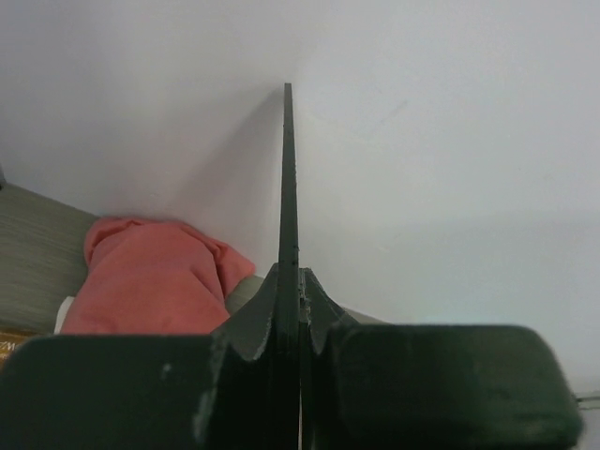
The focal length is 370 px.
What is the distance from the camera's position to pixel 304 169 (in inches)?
15.80

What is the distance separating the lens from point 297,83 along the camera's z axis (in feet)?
1.046

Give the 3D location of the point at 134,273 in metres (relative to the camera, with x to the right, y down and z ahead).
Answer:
(-0.198, 0.055, 0.436)

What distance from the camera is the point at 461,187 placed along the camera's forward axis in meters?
0.386

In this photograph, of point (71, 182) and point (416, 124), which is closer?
point (416, 124)

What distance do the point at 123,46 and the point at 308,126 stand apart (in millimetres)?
176

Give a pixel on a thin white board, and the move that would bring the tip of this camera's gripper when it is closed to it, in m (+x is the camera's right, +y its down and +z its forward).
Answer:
(394, 169), offset (0.100, -0.078, 0.231)

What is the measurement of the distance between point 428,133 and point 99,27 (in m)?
0.300

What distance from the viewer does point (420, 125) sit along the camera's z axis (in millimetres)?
333

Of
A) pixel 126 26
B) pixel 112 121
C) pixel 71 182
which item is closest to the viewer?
pixel 126 26

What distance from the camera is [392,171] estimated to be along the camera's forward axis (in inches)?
15.08

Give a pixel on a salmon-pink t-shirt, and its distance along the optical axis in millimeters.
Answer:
[150, 286], 434 millimeters

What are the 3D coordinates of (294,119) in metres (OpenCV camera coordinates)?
(-0.006, -0.103, 0.351)

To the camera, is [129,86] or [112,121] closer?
[129,86]

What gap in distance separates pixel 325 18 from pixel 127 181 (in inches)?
12.89

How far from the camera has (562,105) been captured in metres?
0.297

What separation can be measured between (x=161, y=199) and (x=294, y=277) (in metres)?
0.416

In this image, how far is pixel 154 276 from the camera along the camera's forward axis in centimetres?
43.9

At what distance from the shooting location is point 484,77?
28.9cm
